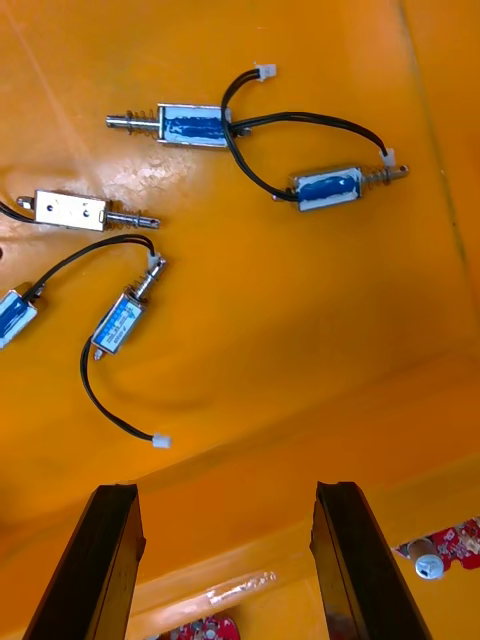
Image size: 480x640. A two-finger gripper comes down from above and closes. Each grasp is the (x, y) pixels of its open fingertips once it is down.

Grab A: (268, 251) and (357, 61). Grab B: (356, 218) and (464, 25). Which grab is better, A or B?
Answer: A

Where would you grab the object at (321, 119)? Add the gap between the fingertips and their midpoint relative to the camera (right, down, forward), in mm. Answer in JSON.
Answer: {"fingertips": [[223, 46], [298, 244]], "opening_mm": 90, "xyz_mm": [15, -70, 174]}

